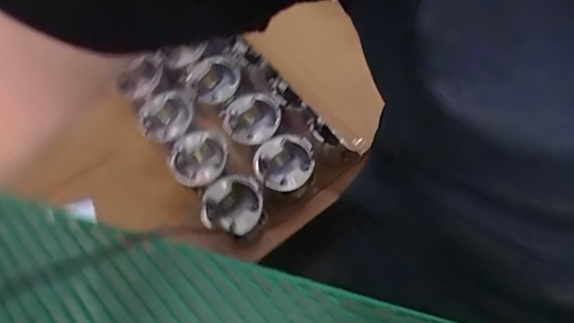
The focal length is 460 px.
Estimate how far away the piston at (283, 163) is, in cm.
88.9
